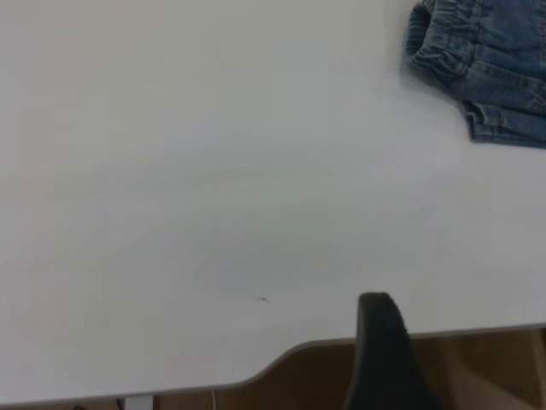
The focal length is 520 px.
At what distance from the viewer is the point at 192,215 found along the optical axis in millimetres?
456

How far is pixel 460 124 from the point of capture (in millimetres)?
500

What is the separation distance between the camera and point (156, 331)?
1.318 ft

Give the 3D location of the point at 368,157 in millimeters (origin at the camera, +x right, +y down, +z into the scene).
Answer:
(83, -50, 484)

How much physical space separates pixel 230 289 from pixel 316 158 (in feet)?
0.49

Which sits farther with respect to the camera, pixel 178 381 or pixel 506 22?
pixel 506 22

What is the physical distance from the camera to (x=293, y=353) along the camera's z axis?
15.31 inches

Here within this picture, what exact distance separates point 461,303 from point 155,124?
0.32 metres

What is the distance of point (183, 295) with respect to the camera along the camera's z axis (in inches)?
16.39

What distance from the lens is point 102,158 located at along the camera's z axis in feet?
1.61

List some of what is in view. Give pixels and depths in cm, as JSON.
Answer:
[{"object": "waistband", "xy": [435, 43], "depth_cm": 52.9}, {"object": "pants", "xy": [502, 68], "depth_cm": 51.8}]

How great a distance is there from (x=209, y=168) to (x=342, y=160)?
0.12m

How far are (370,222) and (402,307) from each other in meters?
0.08

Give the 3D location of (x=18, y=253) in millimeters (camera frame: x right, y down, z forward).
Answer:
(-219, 35, 443)

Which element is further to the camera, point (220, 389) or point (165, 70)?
point (165, 70)

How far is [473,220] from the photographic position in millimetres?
444

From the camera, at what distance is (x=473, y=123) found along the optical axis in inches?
19.63
